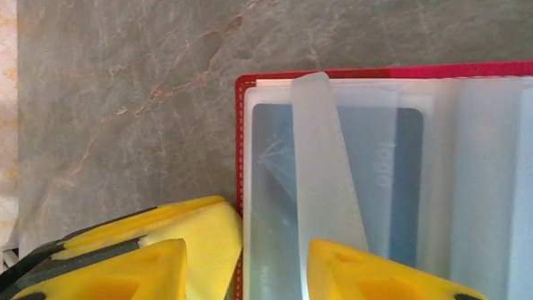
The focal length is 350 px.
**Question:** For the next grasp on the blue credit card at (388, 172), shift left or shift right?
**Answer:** right

